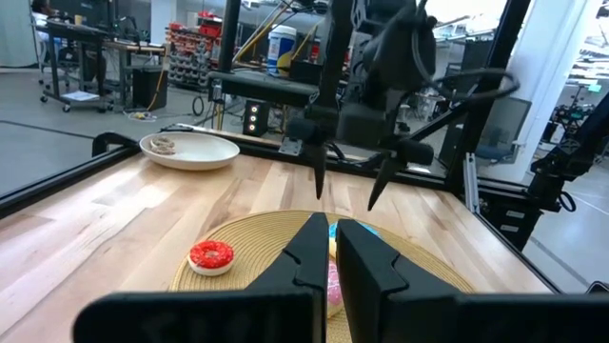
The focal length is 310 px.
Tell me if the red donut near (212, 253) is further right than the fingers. no
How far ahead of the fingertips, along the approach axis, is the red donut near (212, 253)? 7.4 inches
